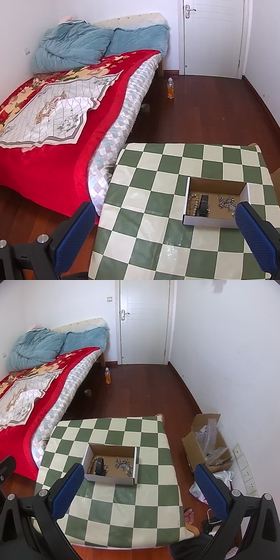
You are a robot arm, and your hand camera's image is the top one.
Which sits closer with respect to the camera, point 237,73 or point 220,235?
point 220,235

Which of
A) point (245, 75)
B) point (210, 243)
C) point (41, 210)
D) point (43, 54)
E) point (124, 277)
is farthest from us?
point (245, 75)

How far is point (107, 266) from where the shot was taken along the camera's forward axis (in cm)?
35.3

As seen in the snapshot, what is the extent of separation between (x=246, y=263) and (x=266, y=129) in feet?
4.514

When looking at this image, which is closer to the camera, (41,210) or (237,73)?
(41,210)

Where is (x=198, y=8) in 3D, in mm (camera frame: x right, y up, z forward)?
(635, 1661, 1562)

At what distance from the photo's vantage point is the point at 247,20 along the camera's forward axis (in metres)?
1.445

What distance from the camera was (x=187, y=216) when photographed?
0.373m

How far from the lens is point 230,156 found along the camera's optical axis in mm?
560

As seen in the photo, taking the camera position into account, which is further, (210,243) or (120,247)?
(120,247)

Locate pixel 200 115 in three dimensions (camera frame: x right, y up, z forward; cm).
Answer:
(55.2, 23.3, 149.7)

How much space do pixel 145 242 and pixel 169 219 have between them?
3.68 inches

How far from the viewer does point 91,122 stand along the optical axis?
754 millimetres

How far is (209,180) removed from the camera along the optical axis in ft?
1.428

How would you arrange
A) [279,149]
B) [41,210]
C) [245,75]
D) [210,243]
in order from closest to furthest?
[210,243]
[41,210]
[279,149]
[245,75]

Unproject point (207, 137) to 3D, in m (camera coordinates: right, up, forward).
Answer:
(0.527, 0.027, 1.275)

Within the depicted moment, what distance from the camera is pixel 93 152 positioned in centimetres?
62.0

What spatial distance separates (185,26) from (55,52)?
160.4cm

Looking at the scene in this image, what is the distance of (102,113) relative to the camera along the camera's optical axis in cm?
81.9

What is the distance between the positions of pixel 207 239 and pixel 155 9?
7.674ft

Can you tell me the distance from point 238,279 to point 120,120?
779 mm

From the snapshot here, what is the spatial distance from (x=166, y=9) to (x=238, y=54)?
44.40 inches

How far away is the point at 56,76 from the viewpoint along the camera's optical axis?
1574 mm
